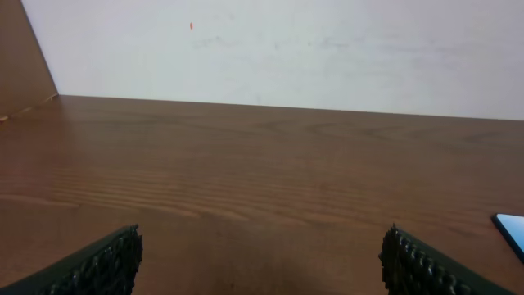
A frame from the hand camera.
Please find the distance between the slim rectangular blue-screened phone and the gripper's fingertips.
[1] 15 inches [2] 9 inches
-> [1] 15 inches
